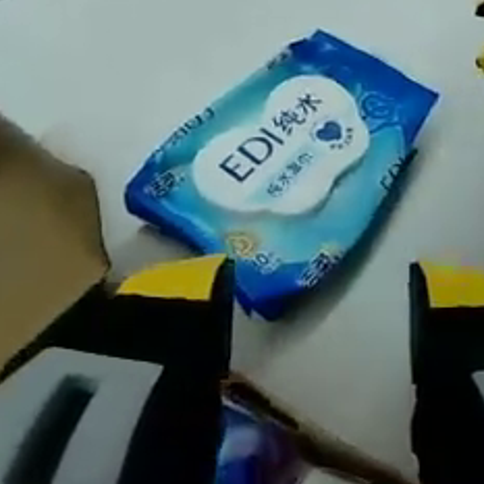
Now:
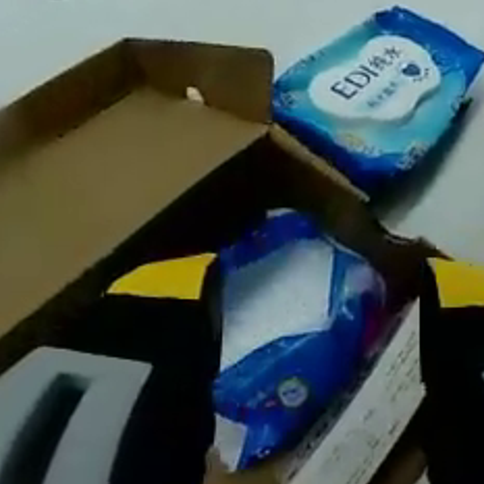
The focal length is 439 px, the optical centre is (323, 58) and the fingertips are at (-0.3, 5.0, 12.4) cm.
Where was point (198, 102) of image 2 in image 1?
[48, 211]
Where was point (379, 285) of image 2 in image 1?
[269, 448]
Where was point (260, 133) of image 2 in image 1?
[95, 281]
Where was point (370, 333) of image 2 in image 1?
out of view
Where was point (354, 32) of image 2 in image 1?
[258, 77]
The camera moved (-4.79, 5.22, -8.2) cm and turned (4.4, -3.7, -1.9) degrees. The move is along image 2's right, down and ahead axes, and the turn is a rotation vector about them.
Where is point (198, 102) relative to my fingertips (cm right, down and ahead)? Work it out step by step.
Match in image 1: (48, 211)
Lens distortion: too large to triangulate
Depth ≈ 26.2 cm
Right of the camera ≈ -7.7 cm
Down from the camera ≈ 2.7 cm
From the fingertips = (right, down, depth) − fingertips = (-7.7, 2.7, 26.2) − (-0.3, 5.0, 12.4) = (-7.4, -2.3, 13.8) cm
Would closing now pinch that exact spot? no
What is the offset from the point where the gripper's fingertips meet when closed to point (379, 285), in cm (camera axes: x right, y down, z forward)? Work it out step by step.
Match in image 1: (269, 448)
Lens distortion: too large to triangulate
Depth ≈ 19.9 cm
Right of the camera ≈ 2.8 cm
Down from the camera ≈ 11.5 cm
From the fingertips = (right, down, depth) − fingertips = (2.8, 11.5, 19.9) − (-0.3, 5.0, 12.4) = (3.1, 6.5, 7.5) cm
Would closing now pinch that exact spot? no
